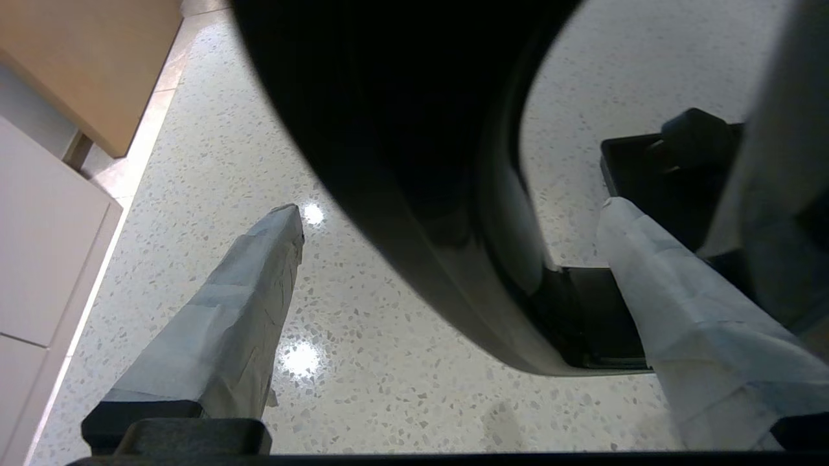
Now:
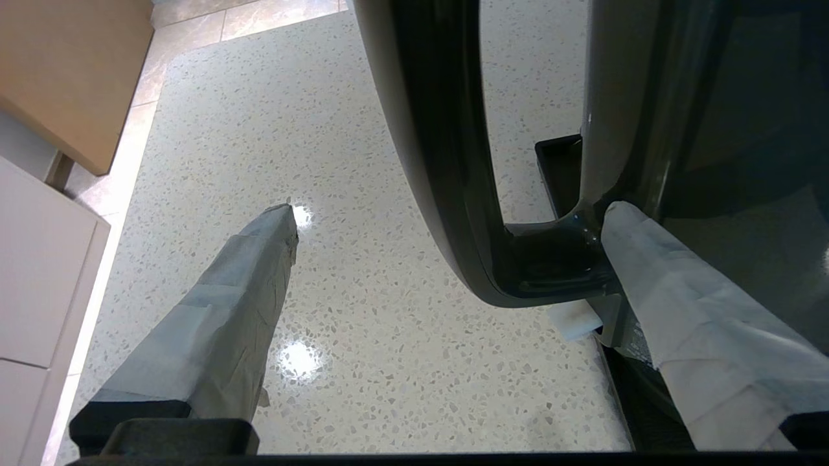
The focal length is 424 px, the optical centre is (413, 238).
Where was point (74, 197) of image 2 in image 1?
[89, 177]
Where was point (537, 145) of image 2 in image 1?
[604, 143]
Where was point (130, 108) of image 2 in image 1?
[152, 93]
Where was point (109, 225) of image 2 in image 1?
[121, 207]
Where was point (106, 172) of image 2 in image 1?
[123, 155]
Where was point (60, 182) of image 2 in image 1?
[77, 162]
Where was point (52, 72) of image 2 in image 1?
[78, 52]
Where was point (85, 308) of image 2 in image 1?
[90, 289]
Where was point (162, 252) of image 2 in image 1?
[173, 233]
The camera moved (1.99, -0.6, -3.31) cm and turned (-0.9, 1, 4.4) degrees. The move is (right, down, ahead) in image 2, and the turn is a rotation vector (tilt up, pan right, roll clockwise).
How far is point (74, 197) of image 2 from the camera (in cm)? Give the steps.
Same point in image 1: (89, 177)
Lens distortion: small
With the camera's turn undone = (89, 177) rotated by (0.9, -1, -4.4) degrees = (72, 195)
Parallax in x = 72 − 74 = -2 px, too small to triangulate
Depth ≈ 167.0 cm
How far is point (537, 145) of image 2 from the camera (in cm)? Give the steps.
Same point in image 1: (604, 143)
Lens distortion: small
With the camera's turn undone = (604, 143) rotated by (0.9, -1, -4.4) degrees = (588, 123)
Parallax in x = 588 − 537 = 51 px
Pixels from centre = 588 − 413 = 175 px
Depth = (focal length × move right − pixels from centre × move ahead) ÷ parallax = (424 × 1.99 − 175 × (-3.31)) ÷ 51 = (843.76 − (-579.25)) ÷ 51 = 1423.01 ÷ 51 = 27.9 cm
